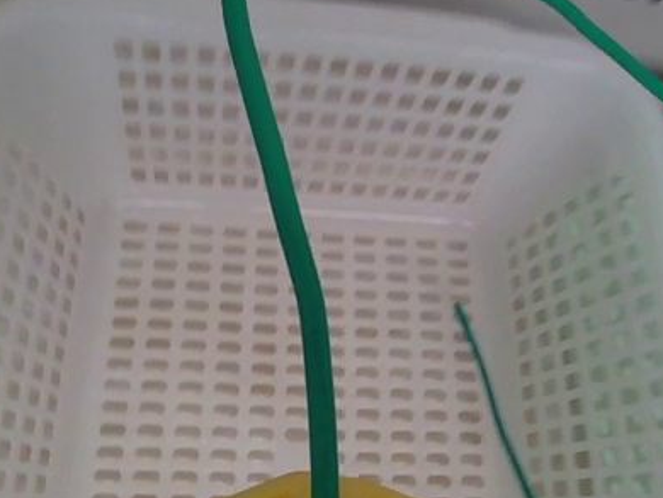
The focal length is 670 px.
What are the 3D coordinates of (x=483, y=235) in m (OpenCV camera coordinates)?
(0.076, -0.007, 0.336)

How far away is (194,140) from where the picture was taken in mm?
302

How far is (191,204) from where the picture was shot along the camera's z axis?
1.065ft

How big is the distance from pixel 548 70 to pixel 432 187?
0.079 metres

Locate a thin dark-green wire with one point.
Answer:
(277, 175)

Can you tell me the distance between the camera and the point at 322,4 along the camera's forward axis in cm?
25.8

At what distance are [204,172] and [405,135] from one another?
0.095 metres

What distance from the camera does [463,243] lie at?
338 mm

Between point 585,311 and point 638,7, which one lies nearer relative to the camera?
point 585,311

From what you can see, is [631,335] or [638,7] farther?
[638,7]

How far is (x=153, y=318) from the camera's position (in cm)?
30.2

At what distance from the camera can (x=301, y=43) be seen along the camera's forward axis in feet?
0.858

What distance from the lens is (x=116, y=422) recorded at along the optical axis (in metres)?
0.283

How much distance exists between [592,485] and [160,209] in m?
0.224

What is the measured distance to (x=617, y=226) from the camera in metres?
0.262

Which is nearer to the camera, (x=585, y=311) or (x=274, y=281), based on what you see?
(x=585, y=311)

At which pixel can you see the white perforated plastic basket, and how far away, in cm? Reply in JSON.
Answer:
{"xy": [26, 277], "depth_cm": 25.9}

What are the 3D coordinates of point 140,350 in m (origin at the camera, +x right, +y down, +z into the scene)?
(-0.085, 0.045, 0.296)

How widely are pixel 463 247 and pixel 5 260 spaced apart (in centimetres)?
20.8
